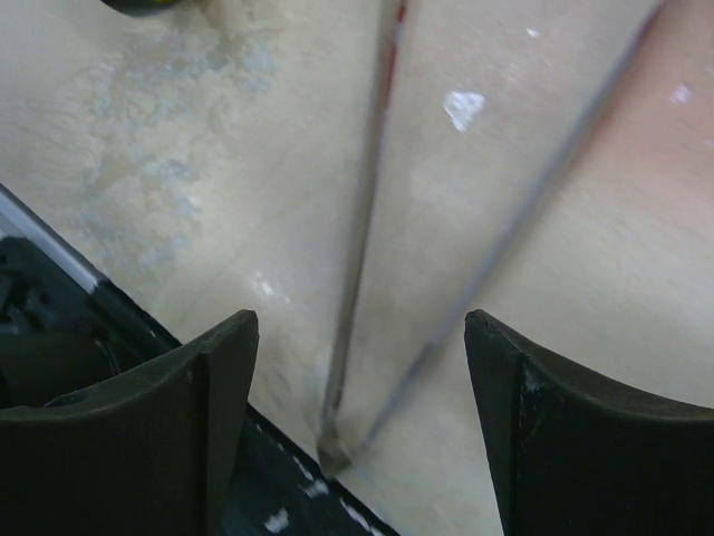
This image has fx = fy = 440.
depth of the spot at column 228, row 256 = 23 centimeters
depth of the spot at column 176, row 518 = 9 centimeters
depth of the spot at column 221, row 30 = 23 centimeters
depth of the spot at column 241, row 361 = 13 centimeters
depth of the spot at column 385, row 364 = 21 centimeters
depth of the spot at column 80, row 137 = 26 centimeters
